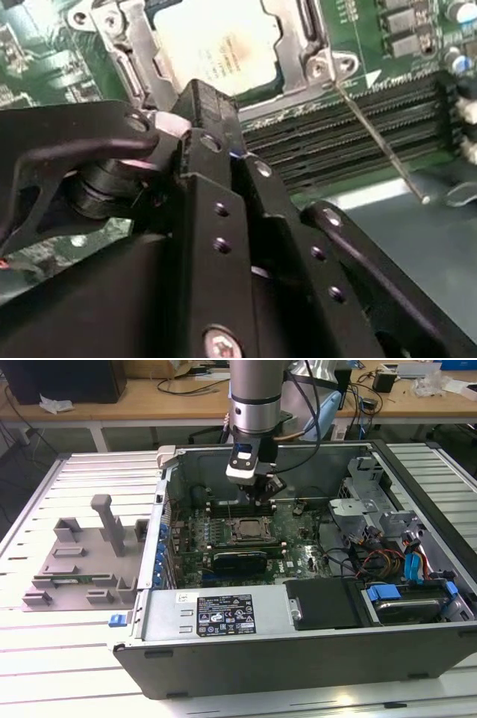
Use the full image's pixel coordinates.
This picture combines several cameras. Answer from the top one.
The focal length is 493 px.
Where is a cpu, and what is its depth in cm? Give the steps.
Pixel: (216, 41)
Edges: (163, 55), (279, 28)
Span in the image = √((279 - 163)² + (55 - 28)²) = 119 px
True span ≈ 4.6 cm
Depth = focal length × true span / span in the image = 493 × 4.6 / 119 = 19.1 cm
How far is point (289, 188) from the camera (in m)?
0.232
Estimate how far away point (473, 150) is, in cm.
20.1
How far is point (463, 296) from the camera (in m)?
0.173
